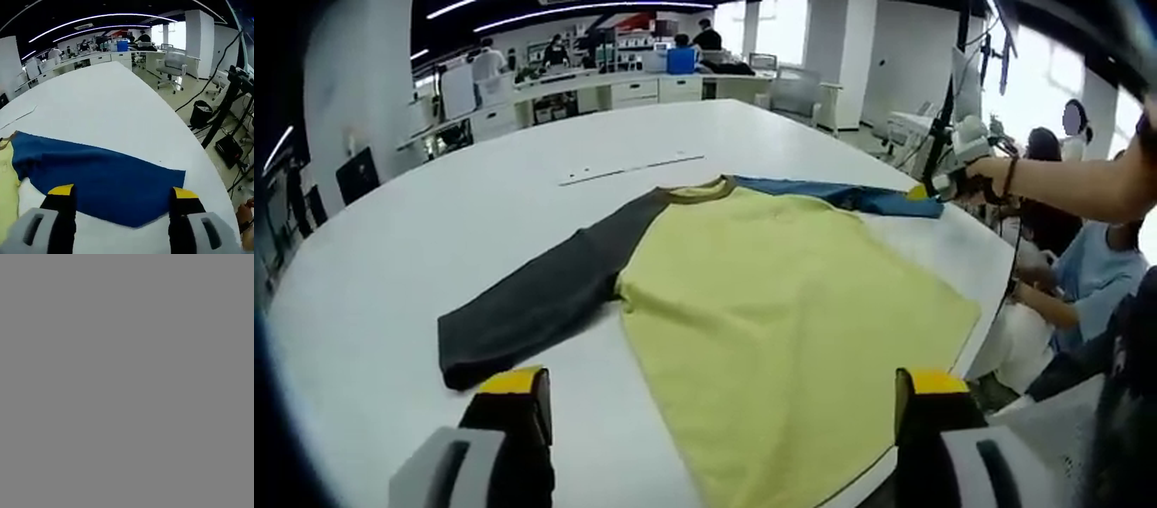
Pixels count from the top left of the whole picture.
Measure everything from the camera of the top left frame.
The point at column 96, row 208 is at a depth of 11.0 centimeters.
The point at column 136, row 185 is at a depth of 13.2 centimeters.
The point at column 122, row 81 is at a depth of 42.9 centimeters.
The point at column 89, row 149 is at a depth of 17.6 centimeters.
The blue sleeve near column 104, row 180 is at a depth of 14.0 centimeters.
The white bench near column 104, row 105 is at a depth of 29.3 centimeters.
